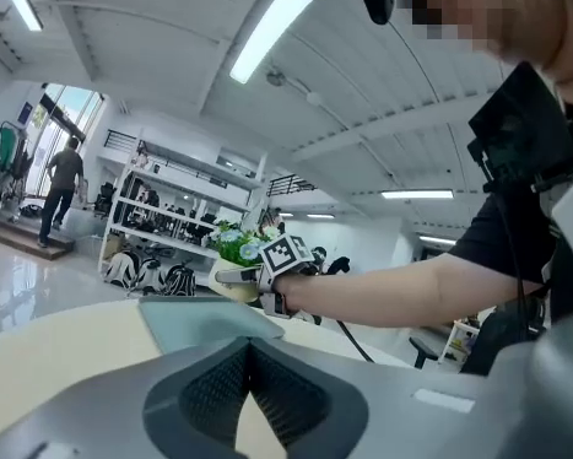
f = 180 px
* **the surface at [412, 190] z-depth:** 280.9 centimetres
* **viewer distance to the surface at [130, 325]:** 24.7 centimetres
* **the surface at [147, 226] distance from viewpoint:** 216.4 centimetres
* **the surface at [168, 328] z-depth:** 29.0 centimetres
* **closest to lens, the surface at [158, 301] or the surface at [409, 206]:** the surface at [158, 301]
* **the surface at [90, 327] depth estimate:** 18.2 centimetres
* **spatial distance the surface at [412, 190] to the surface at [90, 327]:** 363.0 centimetres
